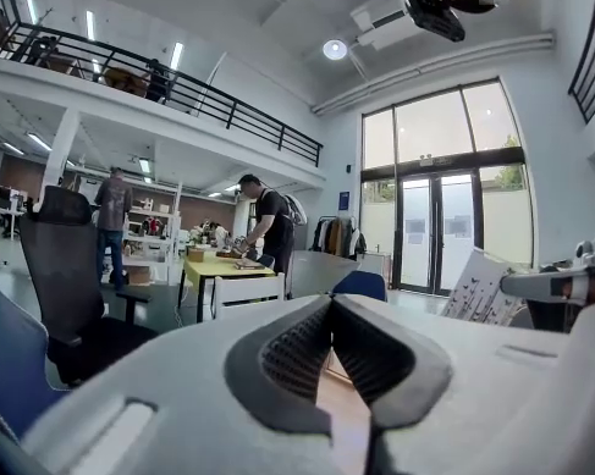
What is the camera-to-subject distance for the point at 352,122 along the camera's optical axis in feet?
13.61

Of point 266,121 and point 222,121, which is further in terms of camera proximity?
point 266,121

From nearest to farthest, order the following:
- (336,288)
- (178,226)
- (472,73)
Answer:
(336,288) → (472,73) → (178,226)

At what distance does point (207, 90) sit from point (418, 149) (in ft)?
15.12

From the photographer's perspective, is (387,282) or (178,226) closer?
(387,282)

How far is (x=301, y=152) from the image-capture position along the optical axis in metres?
4.57

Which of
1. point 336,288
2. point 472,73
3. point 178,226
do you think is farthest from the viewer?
point 178,226

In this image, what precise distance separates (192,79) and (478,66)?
5790 millimetres

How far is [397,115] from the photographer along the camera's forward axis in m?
3.40

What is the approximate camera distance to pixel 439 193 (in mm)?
2852

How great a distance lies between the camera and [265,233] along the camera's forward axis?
209.3cm

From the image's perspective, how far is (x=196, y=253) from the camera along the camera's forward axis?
170.4 centimetres

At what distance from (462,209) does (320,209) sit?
3.37 m

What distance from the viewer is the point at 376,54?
2.88m

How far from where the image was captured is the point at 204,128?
8.852ft

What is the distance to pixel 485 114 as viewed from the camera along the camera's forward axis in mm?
1924

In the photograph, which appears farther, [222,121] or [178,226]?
[178,226]

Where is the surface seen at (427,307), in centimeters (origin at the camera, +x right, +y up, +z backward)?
(202.1, -121.4, -250.2)

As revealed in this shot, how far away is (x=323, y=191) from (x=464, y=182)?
340.9cm

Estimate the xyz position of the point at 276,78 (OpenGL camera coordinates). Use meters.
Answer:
(-0.702, 3.989, -3.714)

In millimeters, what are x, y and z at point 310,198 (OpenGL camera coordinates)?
(368, 1116, -5191)

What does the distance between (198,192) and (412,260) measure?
24.708 feet

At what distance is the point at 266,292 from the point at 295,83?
5423 millimetres
